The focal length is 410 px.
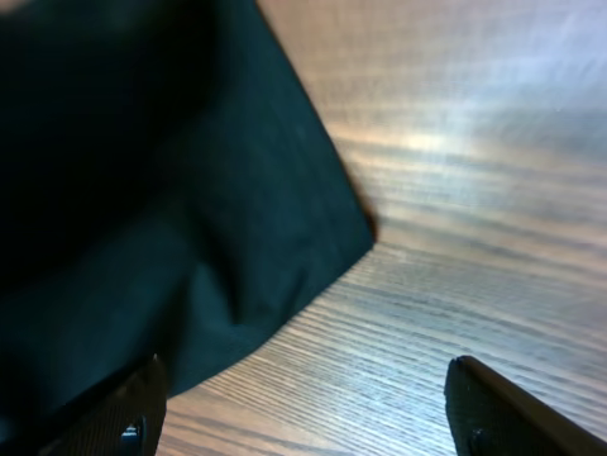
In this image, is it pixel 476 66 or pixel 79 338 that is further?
pixel 79 338

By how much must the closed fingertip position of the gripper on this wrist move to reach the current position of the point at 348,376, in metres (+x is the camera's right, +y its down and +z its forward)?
(0.022, 0.038, 0.105)

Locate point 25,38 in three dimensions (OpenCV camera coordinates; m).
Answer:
(-0.147, -0.100, 0.215)

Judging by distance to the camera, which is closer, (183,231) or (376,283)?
(376,283)

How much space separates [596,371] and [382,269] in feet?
0.288

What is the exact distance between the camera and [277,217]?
198 mm

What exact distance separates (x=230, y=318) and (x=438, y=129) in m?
0.139

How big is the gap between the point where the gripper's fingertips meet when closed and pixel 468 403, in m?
0.036

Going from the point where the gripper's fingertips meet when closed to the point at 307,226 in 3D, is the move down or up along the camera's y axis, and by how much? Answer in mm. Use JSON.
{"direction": "up", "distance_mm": 35}

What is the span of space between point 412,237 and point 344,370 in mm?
75

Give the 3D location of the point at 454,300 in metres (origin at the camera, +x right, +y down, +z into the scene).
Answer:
(0.063, 0.030, 0.170)

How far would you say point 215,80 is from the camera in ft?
0.617

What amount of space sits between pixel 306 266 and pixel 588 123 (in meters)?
0.125

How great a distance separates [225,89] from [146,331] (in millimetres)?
144

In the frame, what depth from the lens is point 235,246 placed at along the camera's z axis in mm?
209

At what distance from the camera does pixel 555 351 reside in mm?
157

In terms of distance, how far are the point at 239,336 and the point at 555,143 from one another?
170 millimetres

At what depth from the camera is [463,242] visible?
16.5 cm

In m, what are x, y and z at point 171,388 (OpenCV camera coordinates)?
(-0.079, 0.096, 0.245)

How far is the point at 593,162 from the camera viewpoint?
5.54 inches

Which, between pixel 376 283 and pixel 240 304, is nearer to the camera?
pixel 376 283

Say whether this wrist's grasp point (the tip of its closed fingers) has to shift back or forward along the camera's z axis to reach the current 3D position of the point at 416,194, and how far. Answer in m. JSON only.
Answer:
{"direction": "forward", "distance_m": 0.075}

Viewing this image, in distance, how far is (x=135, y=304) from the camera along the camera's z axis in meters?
0.235

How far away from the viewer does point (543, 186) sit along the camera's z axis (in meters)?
0.149

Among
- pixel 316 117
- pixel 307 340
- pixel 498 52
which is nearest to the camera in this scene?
pixel 498 52

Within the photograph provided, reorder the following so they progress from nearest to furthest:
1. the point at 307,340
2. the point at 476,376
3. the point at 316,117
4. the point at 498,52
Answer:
the point at 476,376
the point at 498,52
the point at 316,117
the point at 307,340

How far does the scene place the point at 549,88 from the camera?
14.3cm
